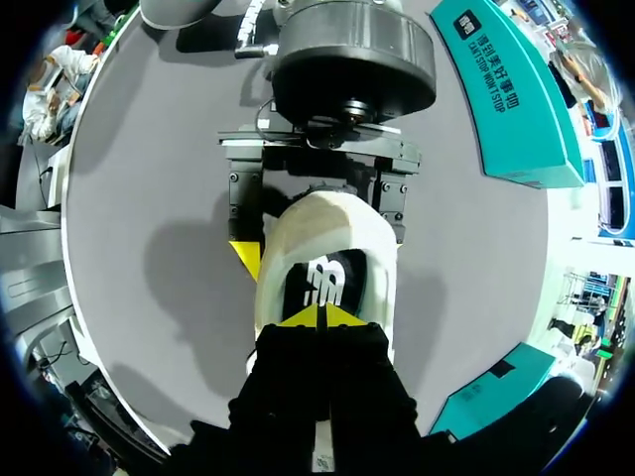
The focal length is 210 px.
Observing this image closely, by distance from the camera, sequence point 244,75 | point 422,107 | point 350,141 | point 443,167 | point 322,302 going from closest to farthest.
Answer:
point 422,107
point 350,141
point 322,302
point 244,75
point 443,167

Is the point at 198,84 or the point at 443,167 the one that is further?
the point at 443,167

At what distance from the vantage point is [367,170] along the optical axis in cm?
19.7

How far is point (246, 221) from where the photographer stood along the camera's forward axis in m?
0.125

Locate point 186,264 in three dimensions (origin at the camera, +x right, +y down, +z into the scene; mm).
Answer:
(-128, 34, 171)

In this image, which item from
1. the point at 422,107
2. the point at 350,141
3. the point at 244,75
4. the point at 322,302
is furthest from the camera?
the point at 244,75

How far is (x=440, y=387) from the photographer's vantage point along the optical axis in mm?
237

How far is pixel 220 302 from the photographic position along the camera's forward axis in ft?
0.584

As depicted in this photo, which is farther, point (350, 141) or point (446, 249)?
point (446, 249)

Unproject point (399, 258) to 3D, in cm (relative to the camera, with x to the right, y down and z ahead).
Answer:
(8.3, 3.1, 20.7)

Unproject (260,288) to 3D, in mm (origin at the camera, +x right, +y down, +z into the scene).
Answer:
(-31, 31, 104)

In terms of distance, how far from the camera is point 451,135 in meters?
0.216

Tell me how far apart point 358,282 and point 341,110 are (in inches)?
4.54

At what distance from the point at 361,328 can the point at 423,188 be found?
18.0cm

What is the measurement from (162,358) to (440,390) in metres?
0.425

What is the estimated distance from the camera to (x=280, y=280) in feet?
0.331

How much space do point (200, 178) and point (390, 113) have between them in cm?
16.8

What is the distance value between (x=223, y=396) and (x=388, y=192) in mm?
290

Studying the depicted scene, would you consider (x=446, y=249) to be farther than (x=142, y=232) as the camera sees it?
Yes

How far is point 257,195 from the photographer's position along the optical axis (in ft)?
0.403

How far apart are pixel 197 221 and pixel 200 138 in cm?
8.2

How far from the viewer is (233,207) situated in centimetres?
12.2

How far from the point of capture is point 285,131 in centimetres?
11.6
